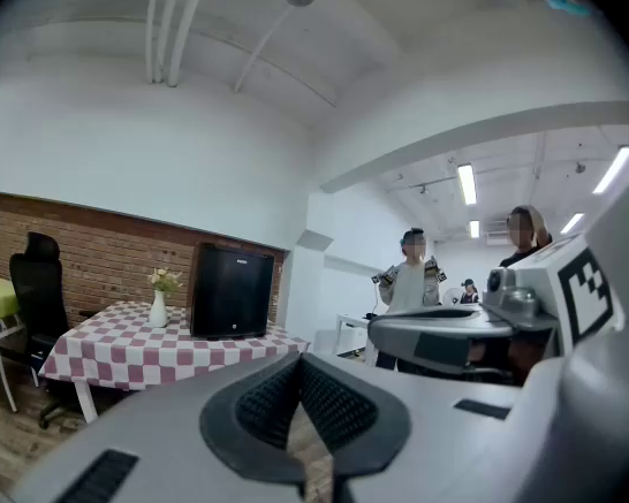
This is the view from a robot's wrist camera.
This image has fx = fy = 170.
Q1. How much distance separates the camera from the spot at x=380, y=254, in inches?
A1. 121.8

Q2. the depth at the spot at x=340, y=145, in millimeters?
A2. 1704

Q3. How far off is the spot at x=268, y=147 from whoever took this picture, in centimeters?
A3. 173.9

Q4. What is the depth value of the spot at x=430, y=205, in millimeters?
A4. 3564

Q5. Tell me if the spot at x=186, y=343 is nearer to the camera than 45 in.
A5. yes

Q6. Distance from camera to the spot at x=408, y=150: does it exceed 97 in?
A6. no

